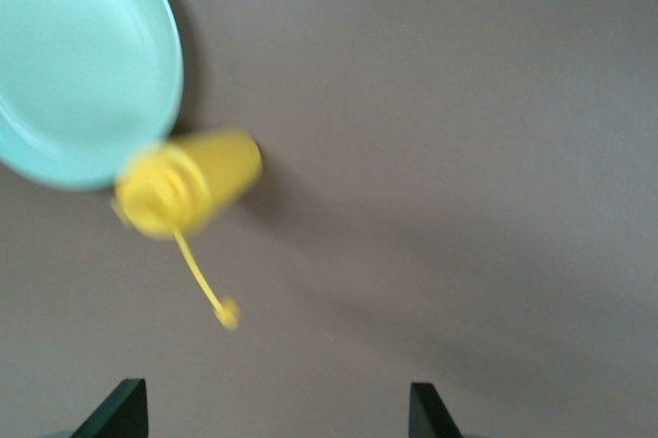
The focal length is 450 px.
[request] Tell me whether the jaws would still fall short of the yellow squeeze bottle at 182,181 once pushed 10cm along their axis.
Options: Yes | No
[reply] No
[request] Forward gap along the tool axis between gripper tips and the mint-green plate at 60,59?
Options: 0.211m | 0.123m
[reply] 0.211m
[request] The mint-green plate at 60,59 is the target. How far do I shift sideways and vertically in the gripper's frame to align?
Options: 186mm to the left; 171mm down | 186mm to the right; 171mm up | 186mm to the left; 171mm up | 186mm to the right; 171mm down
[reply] 186mm to the left; 171mm up
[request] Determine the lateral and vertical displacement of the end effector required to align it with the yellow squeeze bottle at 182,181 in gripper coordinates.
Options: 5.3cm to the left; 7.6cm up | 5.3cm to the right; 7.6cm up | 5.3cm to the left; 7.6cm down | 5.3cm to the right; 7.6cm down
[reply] 5.3cm to the left; 7.6cm up
